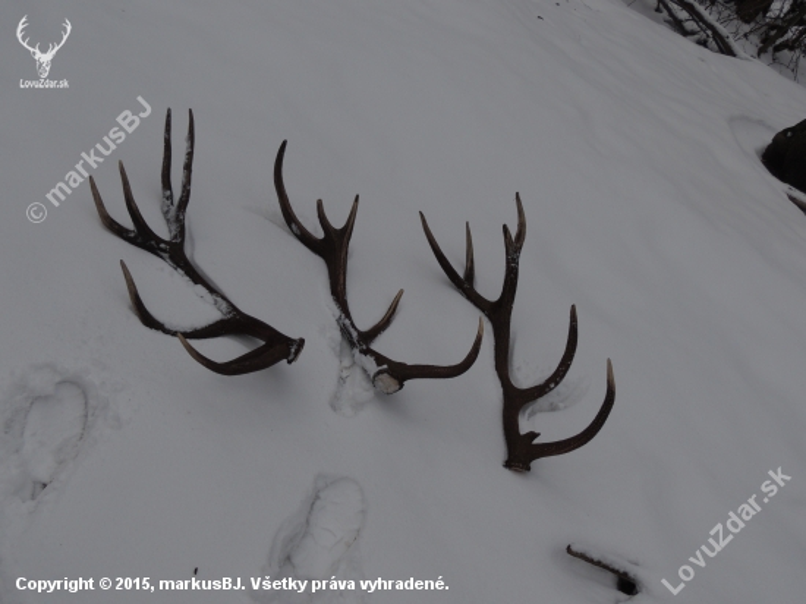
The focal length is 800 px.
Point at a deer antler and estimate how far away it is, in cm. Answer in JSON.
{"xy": [501, 337], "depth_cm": 226.4}
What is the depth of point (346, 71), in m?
2.91
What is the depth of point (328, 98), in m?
2.77
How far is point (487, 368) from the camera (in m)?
2.22
